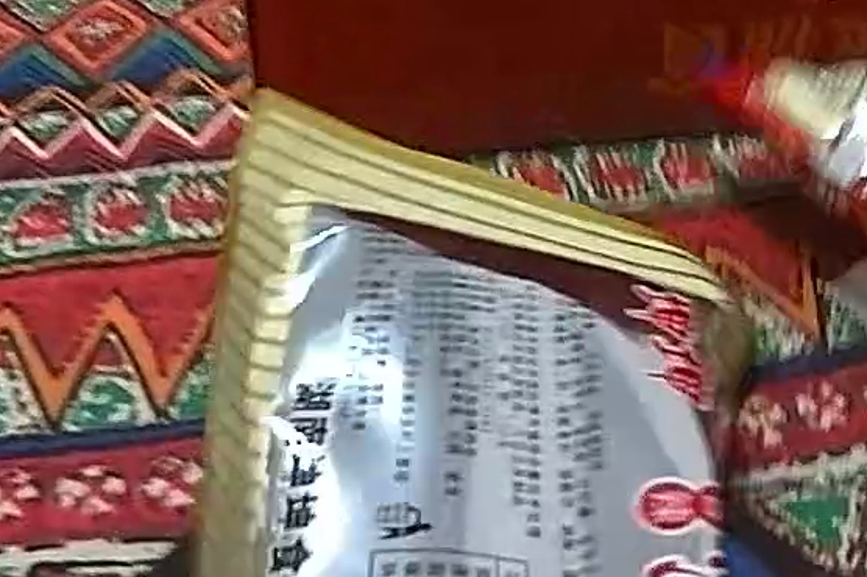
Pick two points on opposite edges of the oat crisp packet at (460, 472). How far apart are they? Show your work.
Real size ≈ 6.4 cm
Edge pixels: (205, 475), (718, 470)
Size in pixels = √((718 − 205)² + (475 − 470)²) = 513 px
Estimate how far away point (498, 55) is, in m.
0.242
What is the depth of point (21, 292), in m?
0.215
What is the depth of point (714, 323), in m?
0.175
